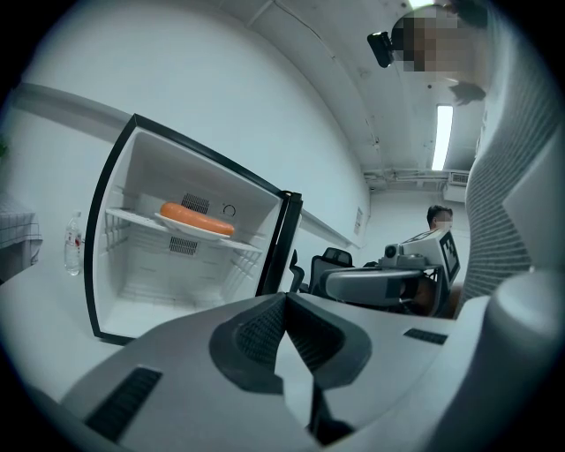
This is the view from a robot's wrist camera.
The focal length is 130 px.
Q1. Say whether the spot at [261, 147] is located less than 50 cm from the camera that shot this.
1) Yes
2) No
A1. 2

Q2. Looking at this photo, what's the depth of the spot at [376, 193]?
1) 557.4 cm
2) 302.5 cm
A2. 2

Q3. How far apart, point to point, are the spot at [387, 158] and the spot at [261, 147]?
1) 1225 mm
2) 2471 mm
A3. 2

